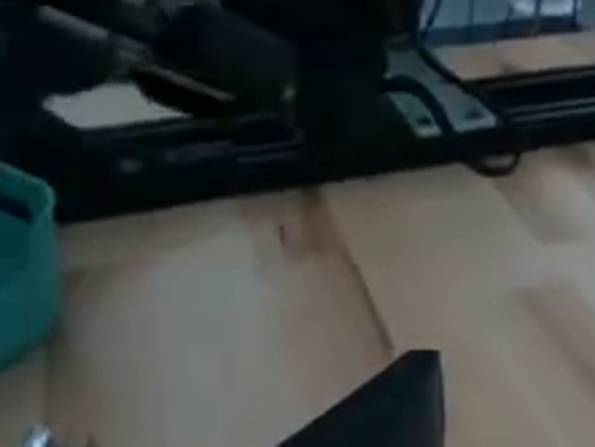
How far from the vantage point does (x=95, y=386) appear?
14.72 inches

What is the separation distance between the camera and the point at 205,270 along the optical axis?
43.8 centimetres

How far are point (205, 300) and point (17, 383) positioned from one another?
0.271 feet

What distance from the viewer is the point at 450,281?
1.347 ft

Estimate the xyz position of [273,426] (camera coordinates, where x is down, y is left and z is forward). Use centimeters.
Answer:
(7.7, 0.8, 34.1)

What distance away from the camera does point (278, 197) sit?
0.491 m

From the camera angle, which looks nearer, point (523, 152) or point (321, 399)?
point (321, 399)

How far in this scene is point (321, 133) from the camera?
0.504 meters

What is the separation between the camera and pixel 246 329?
0.394 m

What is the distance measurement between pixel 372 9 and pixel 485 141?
0.102 meters

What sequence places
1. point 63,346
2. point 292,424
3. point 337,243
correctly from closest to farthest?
point 292,424 < point 63,346 < point 337,243

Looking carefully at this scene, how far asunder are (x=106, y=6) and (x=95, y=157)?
7.63 inches

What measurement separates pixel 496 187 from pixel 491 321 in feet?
0.407

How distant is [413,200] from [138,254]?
0.141m

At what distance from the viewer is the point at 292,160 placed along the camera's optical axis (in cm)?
49.5

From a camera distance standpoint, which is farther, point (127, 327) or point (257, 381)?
point (127, 327)

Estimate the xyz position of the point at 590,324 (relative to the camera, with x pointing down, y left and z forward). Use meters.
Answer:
(0.045, -0.128, 0.371)

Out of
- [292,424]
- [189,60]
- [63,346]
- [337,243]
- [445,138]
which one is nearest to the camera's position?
[189,60]

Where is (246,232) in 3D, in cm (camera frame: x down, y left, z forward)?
(0.5, 2.4, 46.4)

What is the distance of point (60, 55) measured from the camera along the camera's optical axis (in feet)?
0.953

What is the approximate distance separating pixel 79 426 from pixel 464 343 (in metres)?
0.153

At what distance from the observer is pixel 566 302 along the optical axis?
1.267 feet

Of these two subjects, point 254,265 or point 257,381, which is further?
point 254,265
